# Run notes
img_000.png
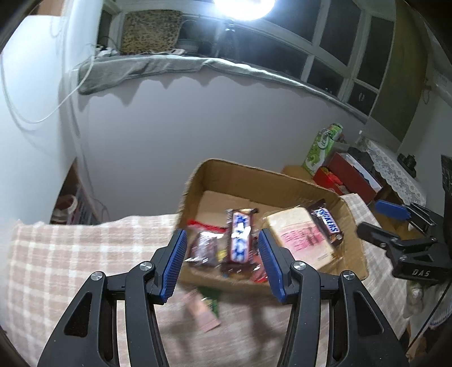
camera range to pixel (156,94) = 455 mm.
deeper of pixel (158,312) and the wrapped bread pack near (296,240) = The wrapped bread pack near (296,240).
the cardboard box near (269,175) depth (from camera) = 264 mm.
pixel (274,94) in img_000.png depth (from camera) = 574 mm.
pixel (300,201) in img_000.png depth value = 286 mm.
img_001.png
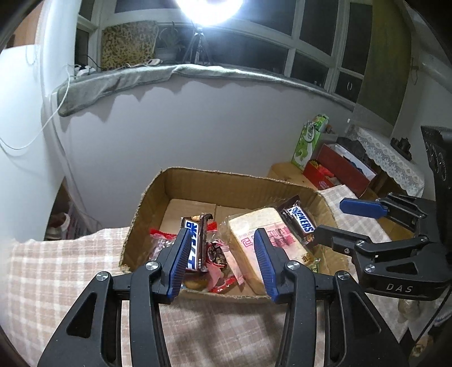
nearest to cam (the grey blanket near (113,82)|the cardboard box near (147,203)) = The cardboard box.
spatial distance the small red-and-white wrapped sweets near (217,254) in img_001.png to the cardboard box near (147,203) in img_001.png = 109 mm.
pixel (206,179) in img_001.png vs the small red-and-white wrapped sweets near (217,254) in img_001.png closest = The small red-and-white wrapped sweets near (217,254) in img_001.png.
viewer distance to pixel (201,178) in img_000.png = 266 mm.
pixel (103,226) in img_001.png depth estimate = 703 mm.
